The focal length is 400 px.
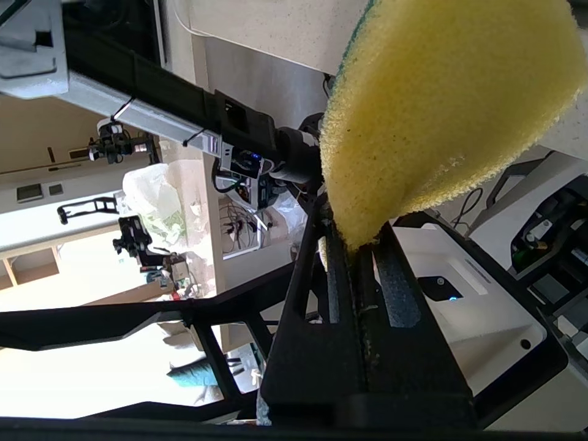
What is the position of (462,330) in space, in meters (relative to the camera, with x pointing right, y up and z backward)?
(0.139, -0.091, -0.320)

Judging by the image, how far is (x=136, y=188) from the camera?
1.70 m

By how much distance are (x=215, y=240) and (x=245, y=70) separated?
1686mm

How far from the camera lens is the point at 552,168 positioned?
0.95 m

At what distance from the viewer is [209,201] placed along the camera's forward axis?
4.571 ft

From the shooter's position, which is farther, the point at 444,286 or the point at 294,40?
the point at 294,40

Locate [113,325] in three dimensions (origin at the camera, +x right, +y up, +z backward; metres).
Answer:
(-0.110, -0.064, -0.241)

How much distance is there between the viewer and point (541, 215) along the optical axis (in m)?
1.00

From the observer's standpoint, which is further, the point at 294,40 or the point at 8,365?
the point at 8,365

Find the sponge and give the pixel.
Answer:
(441, 110)

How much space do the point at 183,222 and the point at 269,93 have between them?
1199 millimetres

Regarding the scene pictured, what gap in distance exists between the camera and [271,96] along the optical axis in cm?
253.3

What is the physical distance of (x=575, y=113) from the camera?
324 mm

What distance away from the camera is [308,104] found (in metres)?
2.20

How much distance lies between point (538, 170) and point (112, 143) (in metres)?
1.99

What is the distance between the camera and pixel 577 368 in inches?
15.57

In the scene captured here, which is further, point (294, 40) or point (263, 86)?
point (263, 86)

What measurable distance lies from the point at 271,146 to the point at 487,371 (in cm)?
39.5
